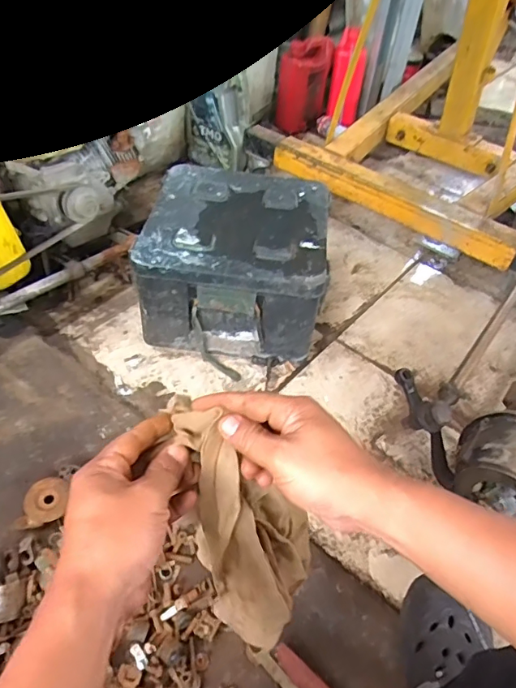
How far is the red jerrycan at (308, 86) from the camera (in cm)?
163.3
